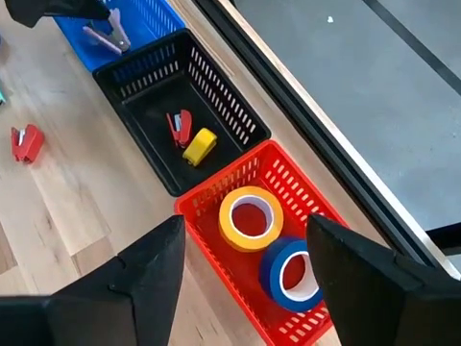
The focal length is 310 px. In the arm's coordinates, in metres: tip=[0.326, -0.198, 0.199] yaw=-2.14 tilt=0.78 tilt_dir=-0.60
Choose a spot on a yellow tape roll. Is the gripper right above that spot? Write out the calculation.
Yellow tape roll: pixel (250, 216)
Spot straight below the gripper: (228, 274)
Error right in the picture ≈ 0.025 m
Error up in the picture ≈ 0.062 m
Picture right, in the arm's axes = (cos(yaw), sin(yaw)) = (cos(-2.14), sin(-2.14)) = (-0.539, -0.842)
Picture up, in the arm's axes = (-sin(yaw), cos(yaw)) = (0.842, -0.539)
Move = error right * picture right + error up * picture up = 0.025 * (-0.539, -0.842) + 0.062 * (0.842, -0.539) = (0.039, -0.054) m
New position = tip + move = (0.326, -0.198) + (0.039, -0.054) = (0.365, -0.252) m
Distance to move = sqrt(0.039^2 + (-0.054)^2) = 0.067 m
Lined up (within 0.02 m)? 0.067 >= 0.02, so no
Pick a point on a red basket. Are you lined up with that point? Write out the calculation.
Red basket: pixel (225, 183)
Spot straight below the gripper: (228, 274)
Error right in the picture ≈ -0.002 m
Error up in the picture ≈ 0.084 m
Picture right, in the arm's axes = (cos(yaw), sin(yaw)) = (cos(-2.14), sin(-2.14)) = (-0.539, -0.842)
Picture up, in the arm's axes = (-sin(yaw), cos(yaw)) = (0.842, -0.539)
Move = error right * picture right + error up * picture up = -0.002 * (-0.539, -0.842) + 0.084 * (0.842, -0.539) = (0.072, -0.044) m
New position = tip + move = (0.326, -0.198) + (0.072, -0.044) = (0.398, -0.242) m
Distance to move = sqrt(0.072^2 + (-0.044)^2) = 0.084 m
Lined up (within 0.02 m)? 0.084 >= 0.02, so no
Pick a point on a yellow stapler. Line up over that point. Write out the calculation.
Yellow stapler: pixel (199, 144)
Spot straight below the gripper: (228, 274)
Error right in the picture ≈ -0.028 m
Error up in the picture ≈ 0.131 m
Picture right, in the arm's axes = (cos(yaw), sin(yaw)) = (cos(-2.14), sin(-2.14)) = (-0.539, -0.842)
Picture up, in the arm's axes = (-sin(yaw), cos(yaw)) = (0.842, -0.539)
Move = error right * picture right + error up * picture up = -0.028 * (-0.539, -0.842) + 0.131 * (0.842, -0.539) = (0.125, -0.047) m
New position = tip + move = (0.326, -0.198) + (0.125, -0.047) = (0.451, -0.245) m
Distance to move = sqrt(0.125^2 + (-0.047)^2) = 0.134 m
Lined up already (within 0.02 m)? 0.134 >= 0.02, so no
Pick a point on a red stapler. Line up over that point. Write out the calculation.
Red stapler: pixel (180, 125)
Spot straight below the gripper: (228, 274)
Error right in the picture ≈ -0.049 m
Error up in the picture ≈ 0.158 m
Picture right, in the arm's axes = (cos(yaw), sin(yaw)) = (cos(-2.14), sin(-2.14)) = (-0.539, -0.842)
Picture up, in the arm's axes = (-sin(yaw), cos(yaw)) = (0.842, -0.539)
Move = error right * picture right + error up * picture up = -0.049 * (-0.539, -0.842) + 0.158 * (0.842, -0.539) = (0.159, -0.044) m
New position = tip + move = (0.326, -0.198) + (0.159, -0.044) = (0.485, -0.242) m
Distance to move = sqrt(0.159^2 + (-0.044)^2) = 0.165 m
Lined up already (within 0.02 m)? 0.165 >= 0.02, so no
